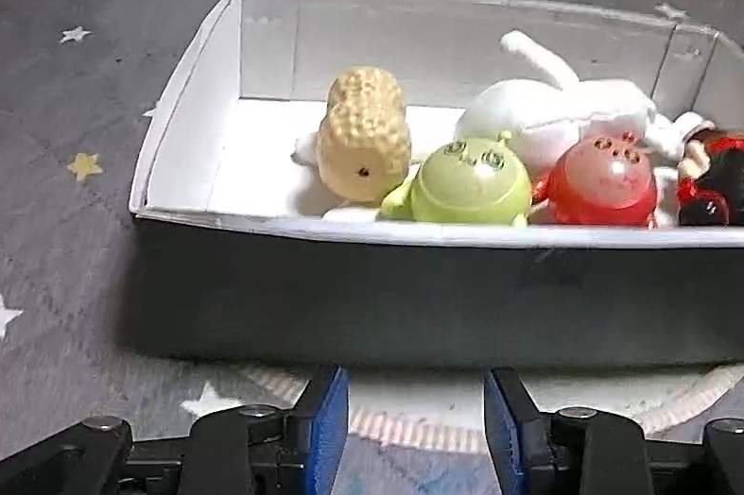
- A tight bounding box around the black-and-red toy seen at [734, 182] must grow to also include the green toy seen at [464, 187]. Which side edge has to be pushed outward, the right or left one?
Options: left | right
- left
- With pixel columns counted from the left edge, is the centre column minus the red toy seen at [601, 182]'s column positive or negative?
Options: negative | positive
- negative
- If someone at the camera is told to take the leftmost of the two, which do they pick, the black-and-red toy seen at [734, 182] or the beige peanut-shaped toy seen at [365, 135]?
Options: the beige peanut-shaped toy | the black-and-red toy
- the beige peanut-shaped toy
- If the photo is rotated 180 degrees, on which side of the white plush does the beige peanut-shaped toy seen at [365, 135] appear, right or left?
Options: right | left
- right
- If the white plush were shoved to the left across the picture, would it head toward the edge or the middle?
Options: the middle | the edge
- the middle
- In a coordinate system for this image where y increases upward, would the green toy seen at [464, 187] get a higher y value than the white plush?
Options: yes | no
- no
